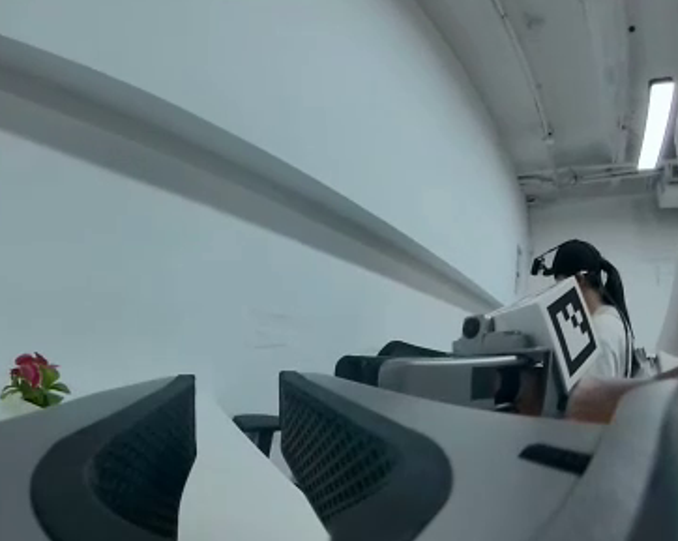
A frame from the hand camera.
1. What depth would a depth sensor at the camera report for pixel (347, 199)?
approximately 89.9 cm
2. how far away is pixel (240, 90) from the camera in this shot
approximately 57.1 cm
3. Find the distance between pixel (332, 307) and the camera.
approximately 110.5 cm
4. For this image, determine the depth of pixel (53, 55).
approximately 25.3 cm
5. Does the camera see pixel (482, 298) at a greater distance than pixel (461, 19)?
yes
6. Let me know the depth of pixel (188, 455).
approximately 9.3 cm
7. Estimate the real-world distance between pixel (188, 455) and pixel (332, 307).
approximately 101.4 cm
